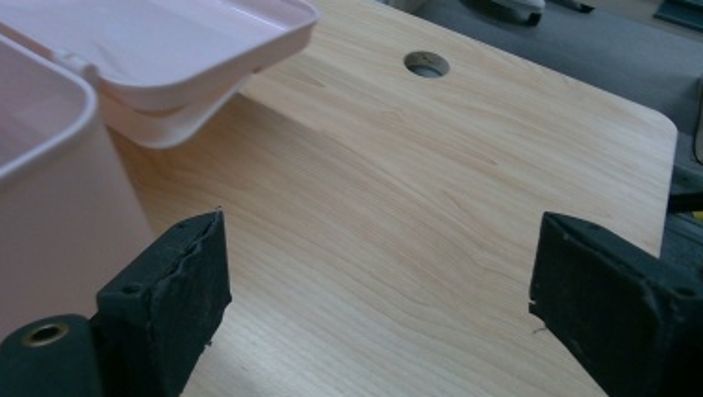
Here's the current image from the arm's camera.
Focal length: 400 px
Relative to the camera, is the box wall at pixel <36, 199> farther off than the surface at <462, 329>? Write 1 for yes and 0 for no. Write "skip" for anything that's not in the picture.
0
Report the depth value at the surface at <659, 71>. I need it in mm. Number only.
1958
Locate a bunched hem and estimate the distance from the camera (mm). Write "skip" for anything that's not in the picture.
skip
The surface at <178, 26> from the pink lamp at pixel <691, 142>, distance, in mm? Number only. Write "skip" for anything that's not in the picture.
skip
